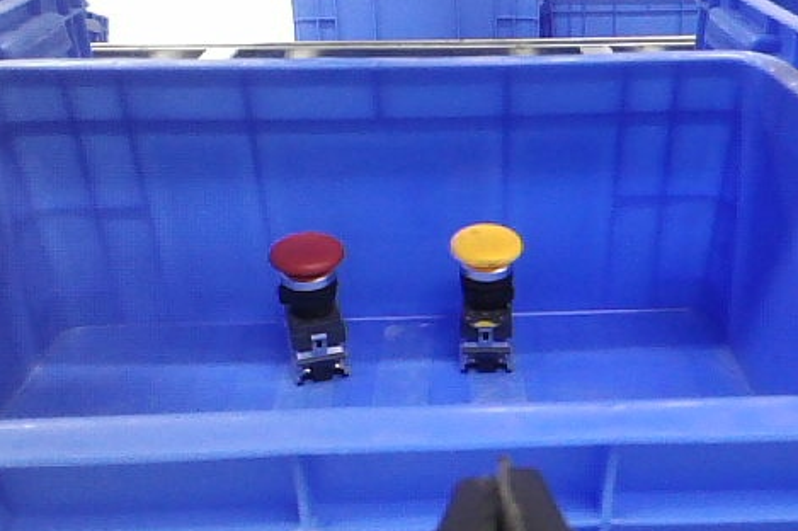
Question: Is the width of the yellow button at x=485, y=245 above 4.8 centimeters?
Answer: No

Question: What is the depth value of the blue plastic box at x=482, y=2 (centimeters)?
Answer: 100.3 centimeters

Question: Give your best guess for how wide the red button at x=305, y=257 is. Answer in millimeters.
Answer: 33 millimeters

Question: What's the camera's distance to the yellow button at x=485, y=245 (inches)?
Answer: 15.8 inches

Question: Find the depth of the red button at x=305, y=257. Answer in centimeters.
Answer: 39.3 centimeters

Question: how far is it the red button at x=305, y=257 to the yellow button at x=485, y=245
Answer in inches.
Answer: 3.4 inches

